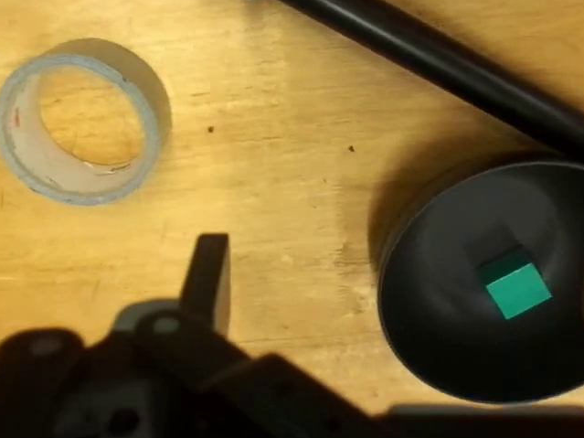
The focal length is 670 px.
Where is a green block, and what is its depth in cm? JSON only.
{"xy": [513, 279], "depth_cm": 43.9}
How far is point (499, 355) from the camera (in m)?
0.458
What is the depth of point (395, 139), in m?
0.436
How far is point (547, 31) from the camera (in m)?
0.410
